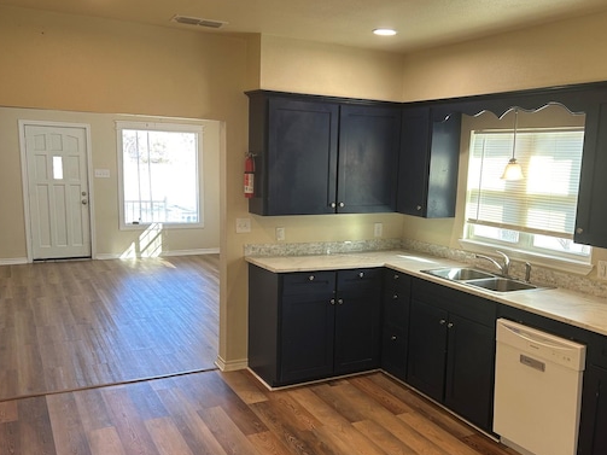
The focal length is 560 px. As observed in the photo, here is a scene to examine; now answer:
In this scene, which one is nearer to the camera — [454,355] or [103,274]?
[454,355]

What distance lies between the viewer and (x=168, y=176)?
9.52m

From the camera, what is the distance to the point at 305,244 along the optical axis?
4632mm

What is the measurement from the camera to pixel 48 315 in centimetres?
600

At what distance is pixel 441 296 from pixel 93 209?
6.76m

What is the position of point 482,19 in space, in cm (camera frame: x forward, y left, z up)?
(338, -108, 125)

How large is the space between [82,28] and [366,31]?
6.16ft

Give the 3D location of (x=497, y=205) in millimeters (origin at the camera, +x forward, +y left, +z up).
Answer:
(4110, -1449, 162)

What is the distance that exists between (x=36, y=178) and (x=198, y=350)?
511cm

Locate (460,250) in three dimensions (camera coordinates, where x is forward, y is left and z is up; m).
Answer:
(4.40, -1.25, -0.18)

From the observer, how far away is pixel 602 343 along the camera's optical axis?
2667mm

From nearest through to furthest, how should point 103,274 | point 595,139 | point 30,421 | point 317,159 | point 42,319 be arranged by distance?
point 595,139, point 30,421, point 317,159, point 42,319, point 103,274

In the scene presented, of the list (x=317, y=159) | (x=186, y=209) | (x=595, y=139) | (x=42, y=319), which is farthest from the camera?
(x=186, y=209)

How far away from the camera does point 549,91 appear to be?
10.9ft

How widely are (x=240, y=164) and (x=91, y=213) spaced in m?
5.44

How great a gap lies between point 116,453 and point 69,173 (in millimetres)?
6468

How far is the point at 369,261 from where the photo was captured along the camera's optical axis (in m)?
4.40

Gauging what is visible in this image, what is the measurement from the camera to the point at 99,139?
8.91 metres

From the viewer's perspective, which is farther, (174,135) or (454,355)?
(174,135)

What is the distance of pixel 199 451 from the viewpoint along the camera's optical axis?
3.26 meters

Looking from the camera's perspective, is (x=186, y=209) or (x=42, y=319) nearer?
(x=42, y=319)

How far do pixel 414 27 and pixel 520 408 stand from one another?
244cm

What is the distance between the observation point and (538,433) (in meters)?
3.01
